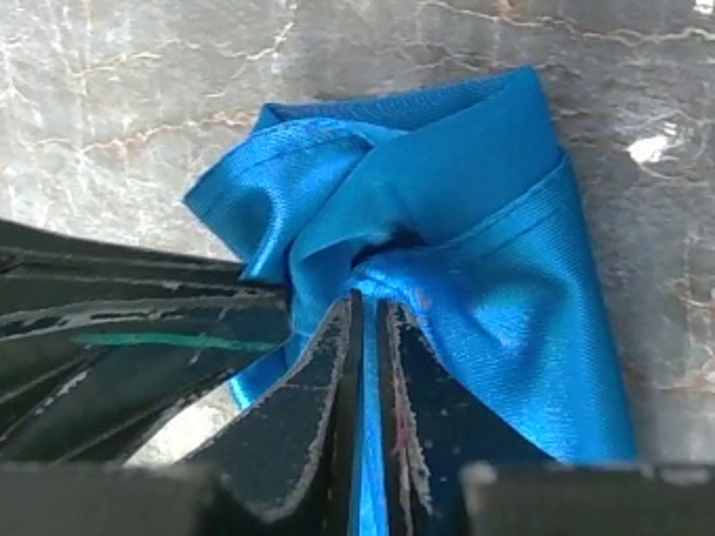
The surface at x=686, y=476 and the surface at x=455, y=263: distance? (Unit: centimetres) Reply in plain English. The surface at x=455, y=263 lies at a distance from the surface at x=686, y=476 of about 11.3 cm.
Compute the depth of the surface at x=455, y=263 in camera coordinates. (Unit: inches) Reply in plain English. Seen from the camera, the surface at x=455, y=263 lies at a depth of 5.8 in.
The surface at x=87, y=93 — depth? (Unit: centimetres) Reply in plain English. Along the camera's viewing axis, the surface at x=87, y=93 is 25.0 cm out.
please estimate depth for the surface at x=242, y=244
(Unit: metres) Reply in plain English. From the lens, the surface at x=242, y=244 is about 0.157 m away.
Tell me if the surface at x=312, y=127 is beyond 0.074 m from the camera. Yep
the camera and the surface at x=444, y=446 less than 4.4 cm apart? Nope
